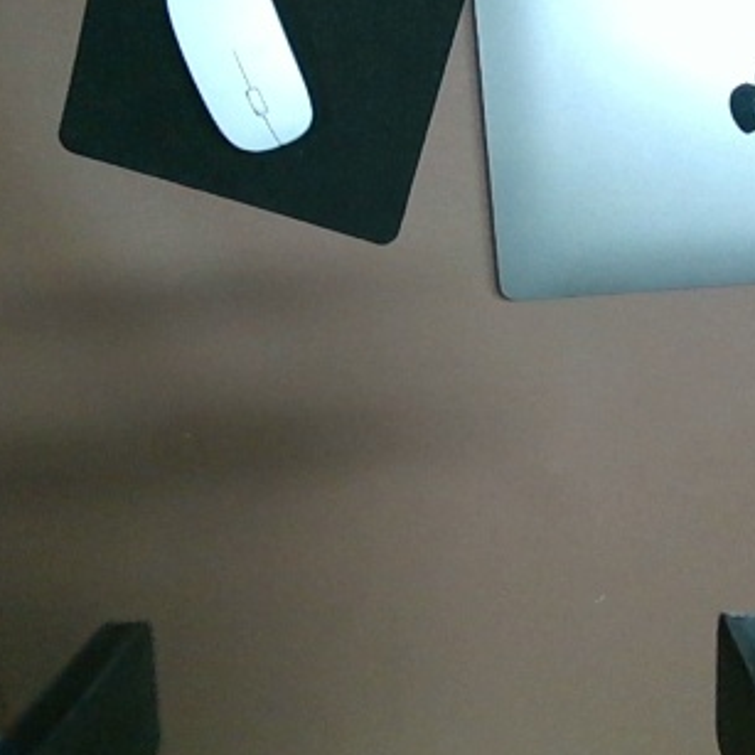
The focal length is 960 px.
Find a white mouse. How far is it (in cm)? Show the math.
Position in the image: (225, 15)
Edges: (189, 71), (283, 33)
Span in pixels = √((283 − 189)² + (71 − 33)²) = 101 px
Real span ≈ 5.6 cm
Distance = focal length × real span ÷ span in pixels = 960 × 5.6 ÷ 101 = 53.2 cm
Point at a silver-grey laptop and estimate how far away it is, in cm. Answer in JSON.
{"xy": [743, 94], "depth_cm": 53.5}
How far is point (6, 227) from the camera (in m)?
0.567
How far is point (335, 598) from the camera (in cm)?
61.0
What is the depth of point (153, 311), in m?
0.575
